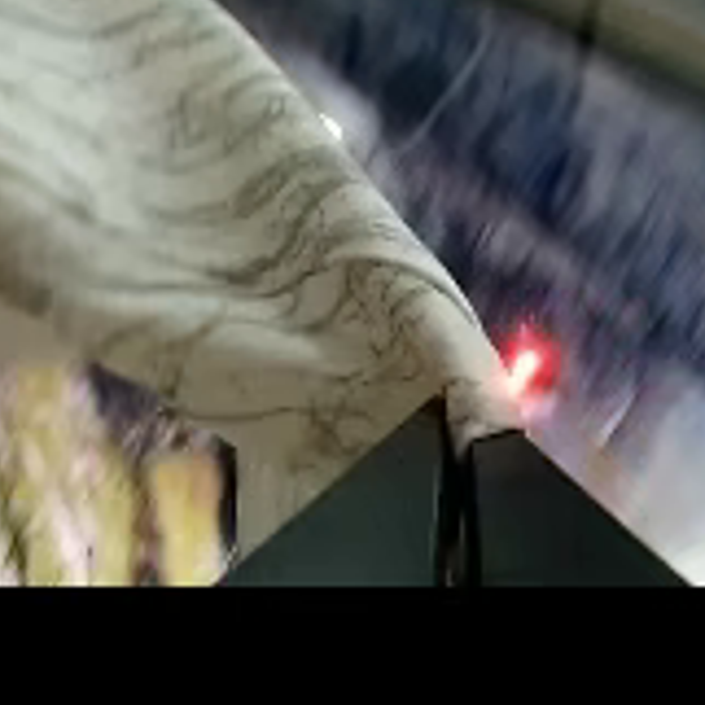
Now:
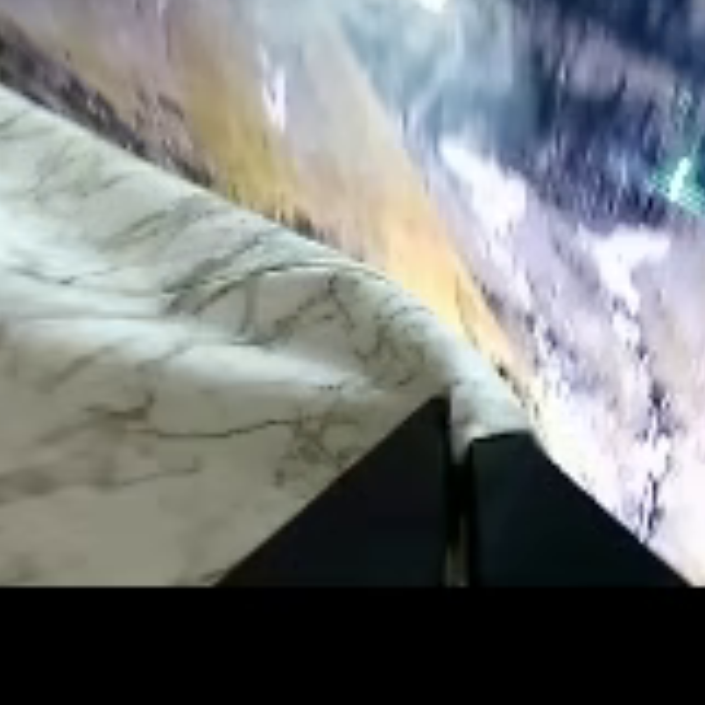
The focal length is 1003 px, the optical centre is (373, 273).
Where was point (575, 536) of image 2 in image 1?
on the gripper
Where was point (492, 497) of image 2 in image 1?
on the gripper
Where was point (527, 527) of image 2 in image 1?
on the gripper
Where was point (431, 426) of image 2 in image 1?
on the gripper
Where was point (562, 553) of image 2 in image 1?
on the gripper
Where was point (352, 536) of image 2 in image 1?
on the gripper
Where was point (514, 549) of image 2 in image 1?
on the gripper
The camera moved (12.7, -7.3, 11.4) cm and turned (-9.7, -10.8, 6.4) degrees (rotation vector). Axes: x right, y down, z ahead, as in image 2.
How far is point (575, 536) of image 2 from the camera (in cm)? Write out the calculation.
Same point in image 1: it moves with the camera, so can't triangulate
Estimated depth: about 11.4 cm
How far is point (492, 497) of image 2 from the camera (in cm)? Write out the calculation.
Same point in image 1: it moves with the camera, so can't triangulate
Estimated depth: about 13.0 cm
